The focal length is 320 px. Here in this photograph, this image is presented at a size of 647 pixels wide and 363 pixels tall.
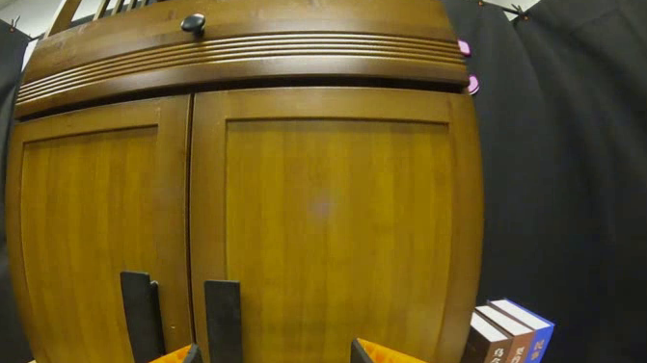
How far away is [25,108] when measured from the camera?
0.21 meters

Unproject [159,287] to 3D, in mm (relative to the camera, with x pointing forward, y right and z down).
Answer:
(215, -133, 100)

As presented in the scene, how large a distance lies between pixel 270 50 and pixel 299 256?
195 millimetres

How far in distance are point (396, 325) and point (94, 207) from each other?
29.0 centimetres

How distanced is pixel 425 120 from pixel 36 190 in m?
0.38

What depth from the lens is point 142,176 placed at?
0.730 feet

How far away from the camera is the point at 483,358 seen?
0.881ft

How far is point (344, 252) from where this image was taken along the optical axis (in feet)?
0.76

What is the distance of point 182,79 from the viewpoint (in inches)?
9.05

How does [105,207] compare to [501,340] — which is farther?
[501,340]

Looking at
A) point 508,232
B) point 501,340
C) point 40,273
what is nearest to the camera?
point 40,273

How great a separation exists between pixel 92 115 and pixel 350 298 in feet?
0.97

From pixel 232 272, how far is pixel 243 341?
0.233 ft

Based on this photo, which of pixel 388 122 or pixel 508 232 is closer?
pixel 388 122

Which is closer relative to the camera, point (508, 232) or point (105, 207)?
point (105, 207)

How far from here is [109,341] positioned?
206 millimetres

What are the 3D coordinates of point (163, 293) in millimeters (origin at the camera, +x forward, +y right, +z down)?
(215, -130, 106)

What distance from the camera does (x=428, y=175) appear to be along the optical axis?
0.785ft

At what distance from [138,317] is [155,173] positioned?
0.13 m

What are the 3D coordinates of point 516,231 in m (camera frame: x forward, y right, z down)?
(0.645, 0.484, 0.124)

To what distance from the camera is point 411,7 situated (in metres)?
0.26

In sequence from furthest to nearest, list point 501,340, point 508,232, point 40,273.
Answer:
point 508,232 → point 501,340 → point 40,273

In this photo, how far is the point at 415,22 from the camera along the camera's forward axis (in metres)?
0.25
